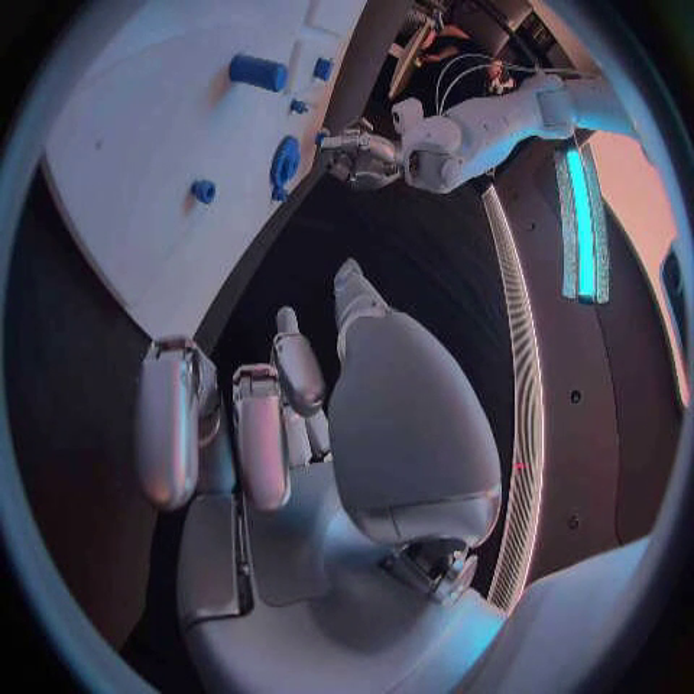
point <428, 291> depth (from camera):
900 mm.
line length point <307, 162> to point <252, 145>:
227 mm.
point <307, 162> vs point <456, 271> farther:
Point <456, 271>.
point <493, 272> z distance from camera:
1296 mm.
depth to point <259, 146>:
161 mm.
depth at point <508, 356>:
1095 mm.
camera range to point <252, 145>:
148 mm.
